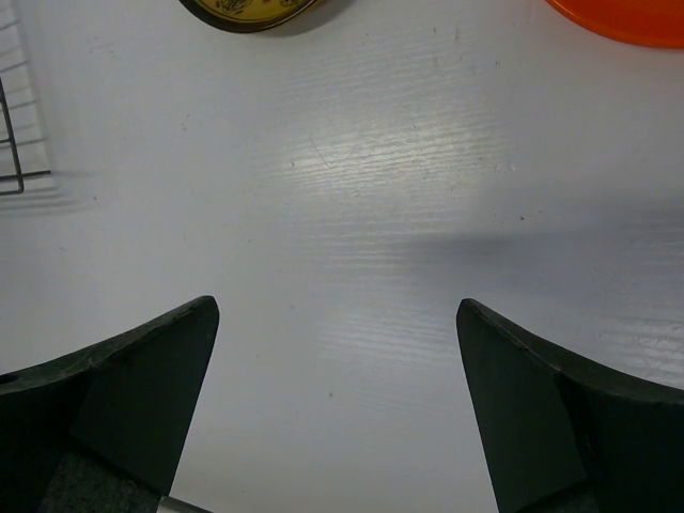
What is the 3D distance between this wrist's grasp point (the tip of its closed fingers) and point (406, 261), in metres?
0.087

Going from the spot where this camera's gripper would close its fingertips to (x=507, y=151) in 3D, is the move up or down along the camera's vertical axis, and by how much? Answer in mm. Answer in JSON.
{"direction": "up", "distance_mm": 66}

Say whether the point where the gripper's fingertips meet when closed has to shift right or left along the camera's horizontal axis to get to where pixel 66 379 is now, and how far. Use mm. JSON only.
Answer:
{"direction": "left", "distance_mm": 46}

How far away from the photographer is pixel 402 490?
0.865ft

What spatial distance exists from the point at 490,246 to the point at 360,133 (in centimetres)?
8.9

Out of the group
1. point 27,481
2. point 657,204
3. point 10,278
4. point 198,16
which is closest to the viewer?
point 27,481

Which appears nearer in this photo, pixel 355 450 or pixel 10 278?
pixel 355 450

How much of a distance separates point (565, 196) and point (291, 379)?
0.202 metres

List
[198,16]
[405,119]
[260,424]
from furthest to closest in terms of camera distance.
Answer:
[260,424] → [198,16] → [405,119]

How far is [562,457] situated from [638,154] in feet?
0.483

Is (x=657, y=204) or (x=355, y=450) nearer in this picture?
(x=657, y=204)

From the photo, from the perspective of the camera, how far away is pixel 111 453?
8.6cm

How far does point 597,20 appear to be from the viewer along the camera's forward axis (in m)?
0.155

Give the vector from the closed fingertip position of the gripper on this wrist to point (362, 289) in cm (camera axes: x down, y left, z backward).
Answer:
(0.2, -1.2, -9.4)

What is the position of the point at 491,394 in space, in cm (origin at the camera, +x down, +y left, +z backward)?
(3.8, -3.8, -11.3)

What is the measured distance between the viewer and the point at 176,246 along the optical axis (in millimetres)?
307

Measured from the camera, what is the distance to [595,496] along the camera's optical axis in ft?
0.226

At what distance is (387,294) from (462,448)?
0.098m

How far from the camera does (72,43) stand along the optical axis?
308 millimetres

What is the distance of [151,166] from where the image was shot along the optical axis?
29.9 cm

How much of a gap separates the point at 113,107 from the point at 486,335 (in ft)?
1.020

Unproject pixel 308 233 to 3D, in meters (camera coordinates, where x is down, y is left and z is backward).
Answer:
(-0.012, 0.026, -0.251)

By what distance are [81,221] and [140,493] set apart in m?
0.322

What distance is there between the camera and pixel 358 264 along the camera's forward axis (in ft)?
0.790

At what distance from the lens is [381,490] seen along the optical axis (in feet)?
0.890

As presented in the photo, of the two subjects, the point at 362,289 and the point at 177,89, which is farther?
the point at 177,89

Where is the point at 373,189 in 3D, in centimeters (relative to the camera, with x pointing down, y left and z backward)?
(-3.4, -1.2, -22.7)
